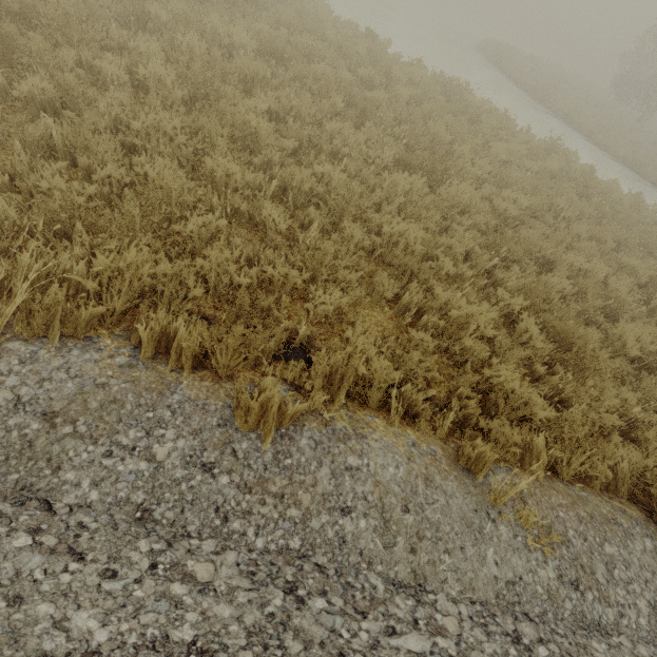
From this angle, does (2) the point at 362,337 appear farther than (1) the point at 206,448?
Yes

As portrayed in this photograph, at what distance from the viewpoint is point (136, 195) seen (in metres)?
4.13

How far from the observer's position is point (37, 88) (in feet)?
13.2

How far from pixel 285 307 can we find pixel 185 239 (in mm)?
1335

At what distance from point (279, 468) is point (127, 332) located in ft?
5.76

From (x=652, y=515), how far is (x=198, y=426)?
193 inches

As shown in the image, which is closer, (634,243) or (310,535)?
(310,535)

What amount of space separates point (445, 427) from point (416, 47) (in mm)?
21215

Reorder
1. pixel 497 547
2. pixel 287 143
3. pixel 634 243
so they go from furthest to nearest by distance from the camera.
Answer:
pixel 634 243
pixel 287 143
pixel 497 547

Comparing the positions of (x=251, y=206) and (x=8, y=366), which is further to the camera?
(x=251, y=206)

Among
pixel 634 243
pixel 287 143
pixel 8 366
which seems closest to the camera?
pixel 8 366

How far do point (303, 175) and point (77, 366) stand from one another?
3710 mm

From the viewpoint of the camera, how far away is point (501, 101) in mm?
17203

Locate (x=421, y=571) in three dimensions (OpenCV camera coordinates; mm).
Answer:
(639, 1672, 2327)

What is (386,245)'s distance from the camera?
498cm

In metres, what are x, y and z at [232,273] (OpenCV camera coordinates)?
(-0.96, -0.55, 3.37)

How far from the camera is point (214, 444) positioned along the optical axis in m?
2.31

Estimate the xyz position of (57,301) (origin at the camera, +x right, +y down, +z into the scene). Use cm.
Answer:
(-197, -20, 244)

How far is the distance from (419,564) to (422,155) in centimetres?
746

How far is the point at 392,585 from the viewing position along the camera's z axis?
2195mm

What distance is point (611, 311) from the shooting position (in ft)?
22.0

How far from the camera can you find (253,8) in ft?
27.8

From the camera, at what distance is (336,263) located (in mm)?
3974
